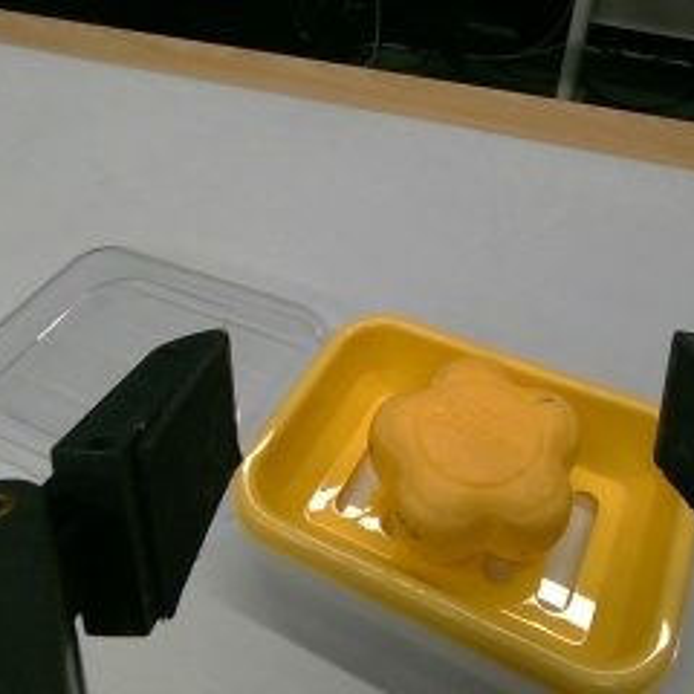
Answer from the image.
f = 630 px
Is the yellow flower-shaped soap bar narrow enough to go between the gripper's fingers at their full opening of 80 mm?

Yes.

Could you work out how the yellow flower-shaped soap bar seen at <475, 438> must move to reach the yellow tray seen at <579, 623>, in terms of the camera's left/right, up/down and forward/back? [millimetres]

31 right; 55 down; 2 forward

